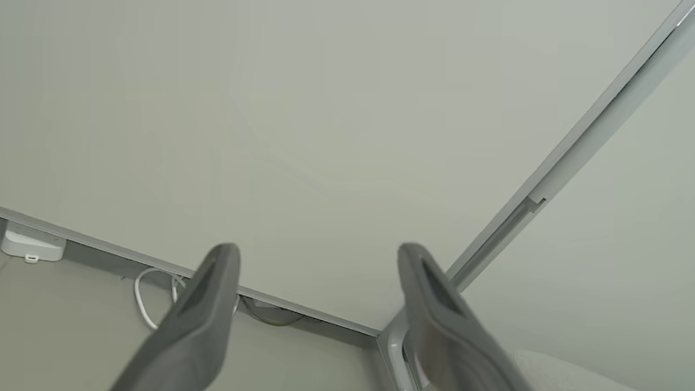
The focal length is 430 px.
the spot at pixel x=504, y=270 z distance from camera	913 millimeters
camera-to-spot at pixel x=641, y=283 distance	991 millimeters
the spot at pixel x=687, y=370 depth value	1217 millimeters
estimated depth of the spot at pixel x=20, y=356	562 millimeters
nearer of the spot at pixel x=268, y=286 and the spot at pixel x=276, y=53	the spot at pixel x=276, y=53
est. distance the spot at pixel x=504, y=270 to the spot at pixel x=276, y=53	637 millimeters
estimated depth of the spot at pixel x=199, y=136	664 millimeters
